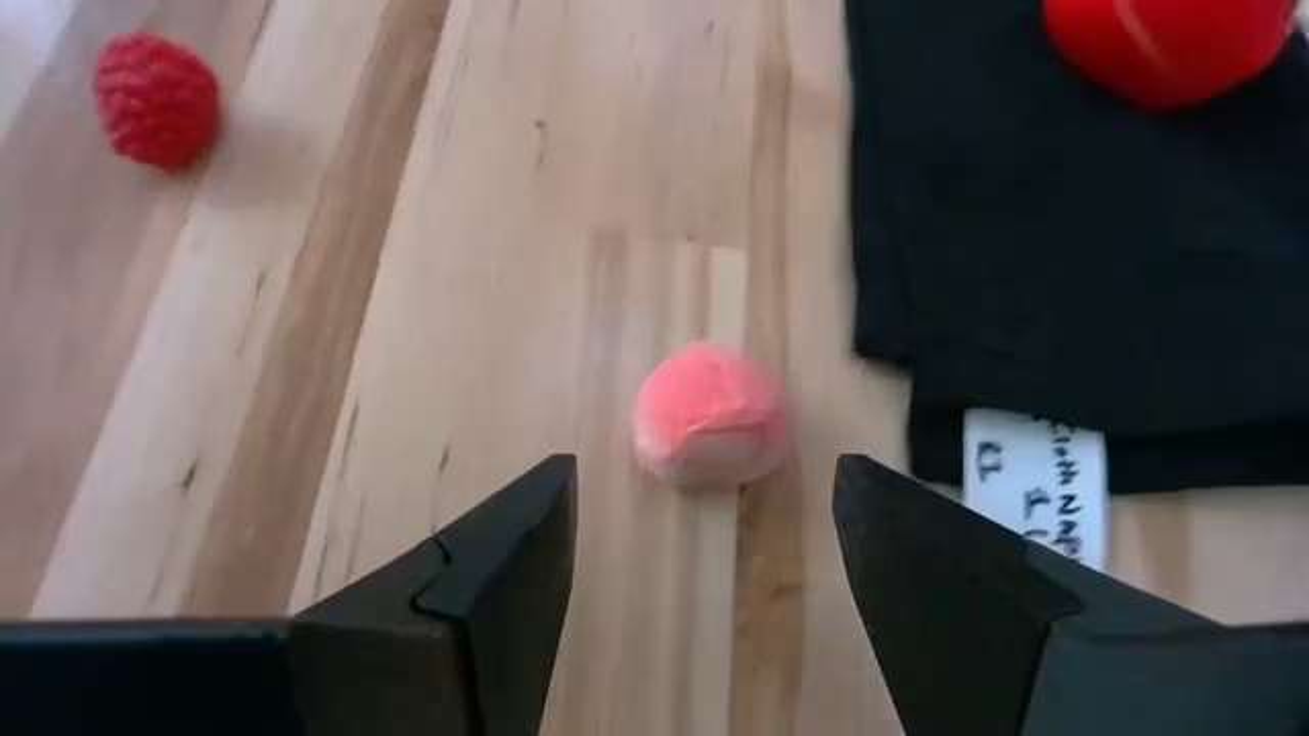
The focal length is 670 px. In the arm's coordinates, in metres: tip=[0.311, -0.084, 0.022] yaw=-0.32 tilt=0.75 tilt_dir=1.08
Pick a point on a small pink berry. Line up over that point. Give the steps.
Small pink berry: at (710, 416)
Spot straight below the gripper: (676, 528)
Error right in the image: about 0.001 m
Error up in the image: about 0.016 m
Image right, in the arm's axes = (cos(yaw), sin(yaw)) = (cos(-0.32), sin(-0.32)) = (0.949, -0.315)
Image up, in the arm's axes = (-sin(yaw), cos(yaw)) = (0.315, 0.949)
Move = error right * image right + error up * image up = 0.001 * (0.949, -0.315) + 0.016 * (0.315, 0.949) = (0.006, 0.015) m
Goal = tip + move = (0.311, -0.084) + (0.006, 0.015) = (0.317, -0.069) m
Distance to move = sqrt(0.006^2 + 0.015^2) = 0.016 m
Already lined up (within 0.02 m)? 0.016 < 0.02, so yes
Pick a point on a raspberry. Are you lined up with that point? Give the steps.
Raspberry: at (156, 99)
Spot straight below the gripper: (676, 528)
Error right in the image: about -0.117 m
Error up in the image: about 0.086 m
Image right, in the arm's axes = (cos(yaw), sin(yaw)) = (cos(-0.32), sin(-0.32)) = (0.949, -0.315)
Image up, in the arm's axes = (-sin(yaw), cos(yaw)) = (0.315, 0.949)
Move = error right * image right + error up * image up = -0.117 * (0.949, -0.315) + 0.086 * (0.315, 0.949) = (-0.084, 0.118) m
Goal = tip + move = (0.311, -0.084) + (-0.084, 0.118) = (0.227, 0.034) m
Distance to move = sqrt((-0.084)^2 + 0.118^2) = 0.145 m
Lined up (within 0.02 m)? 0.145 >= 0.02, so no
